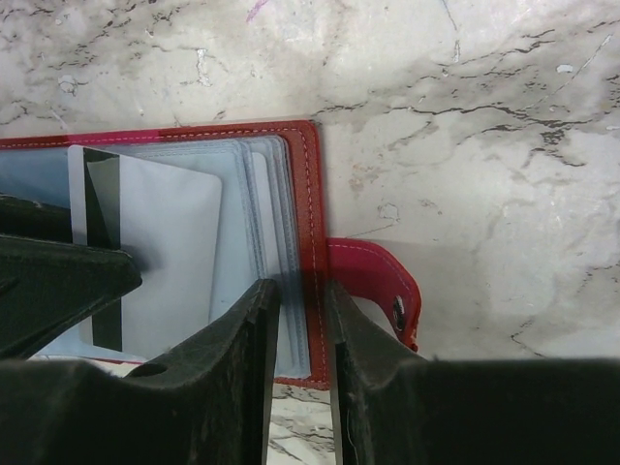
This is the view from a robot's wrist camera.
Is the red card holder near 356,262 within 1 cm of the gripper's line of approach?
Nope.

